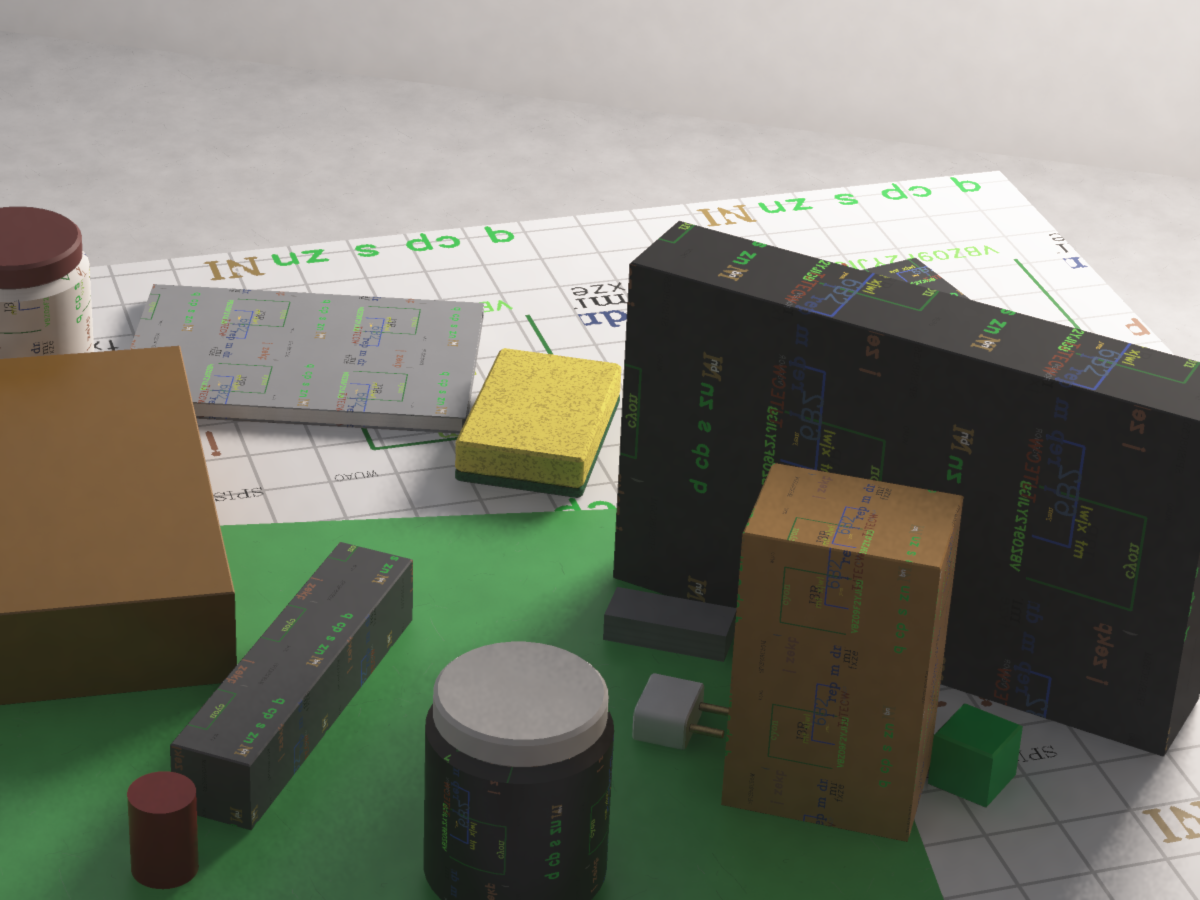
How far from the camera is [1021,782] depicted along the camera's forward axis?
145.4 cm

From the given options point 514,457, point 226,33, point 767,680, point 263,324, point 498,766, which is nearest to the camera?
point 498,766

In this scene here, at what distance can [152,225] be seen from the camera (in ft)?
12.39

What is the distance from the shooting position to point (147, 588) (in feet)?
4.82

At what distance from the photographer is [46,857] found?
1.37 metres

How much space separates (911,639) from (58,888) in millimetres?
405

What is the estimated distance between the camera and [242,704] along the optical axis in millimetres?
1416

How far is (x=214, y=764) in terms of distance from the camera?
1.38 metres

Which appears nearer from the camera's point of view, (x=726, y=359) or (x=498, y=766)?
(x=498, y=766)

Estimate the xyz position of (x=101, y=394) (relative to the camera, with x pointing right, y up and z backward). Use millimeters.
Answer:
(-273, 30, -1626)

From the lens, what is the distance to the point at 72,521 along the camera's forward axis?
1.52m

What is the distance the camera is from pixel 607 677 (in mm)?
1514

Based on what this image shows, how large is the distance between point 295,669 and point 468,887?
166 millimetres

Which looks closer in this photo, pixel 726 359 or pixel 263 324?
pixel 726 359

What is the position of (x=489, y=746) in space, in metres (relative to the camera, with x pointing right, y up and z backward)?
(-0.048, -0.129, -1.293)

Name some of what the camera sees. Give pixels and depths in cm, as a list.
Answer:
- block (975,755): 142.4 cm
- box (839,649): 136.4 cm

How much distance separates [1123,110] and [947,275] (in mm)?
2165

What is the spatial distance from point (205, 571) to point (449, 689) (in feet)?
0.70
